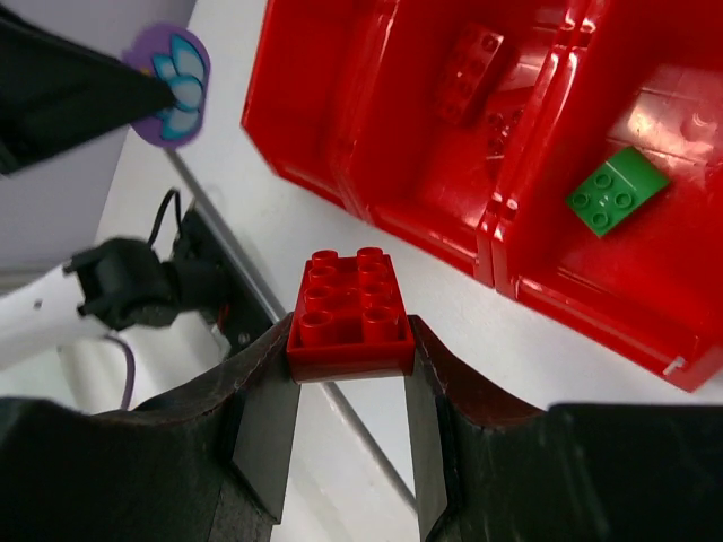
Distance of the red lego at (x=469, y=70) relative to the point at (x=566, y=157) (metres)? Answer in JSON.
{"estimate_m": 0.109}
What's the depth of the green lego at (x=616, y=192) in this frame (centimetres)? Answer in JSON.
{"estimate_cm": 25.2}
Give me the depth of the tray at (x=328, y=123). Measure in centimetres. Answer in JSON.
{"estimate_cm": 41.1}
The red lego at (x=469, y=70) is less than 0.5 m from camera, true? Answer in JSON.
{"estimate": true}
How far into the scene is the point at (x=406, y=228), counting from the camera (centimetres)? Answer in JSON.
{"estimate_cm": 32.0}
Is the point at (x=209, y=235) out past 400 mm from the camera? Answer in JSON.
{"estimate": true}
